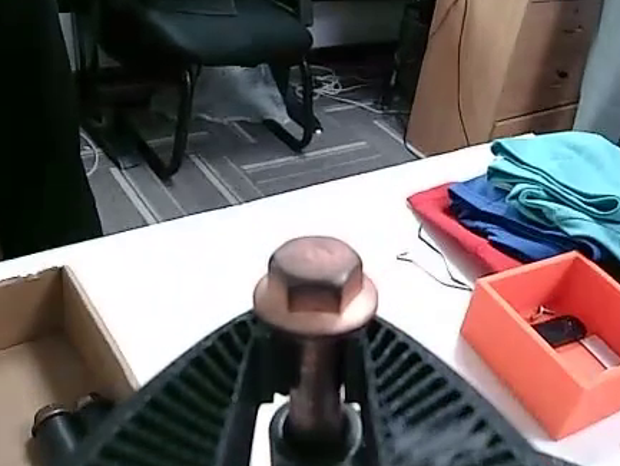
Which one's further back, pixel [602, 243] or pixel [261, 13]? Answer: pixel [261, 13]
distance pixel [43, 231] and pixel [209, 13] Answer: 91.7 cm
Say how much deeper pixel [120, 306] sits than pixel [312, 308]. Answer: 32.4 cm
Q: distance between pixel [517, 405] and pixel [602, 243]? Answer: 14.1 cm
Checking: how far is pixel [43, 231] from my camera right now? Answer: 99.5 cm
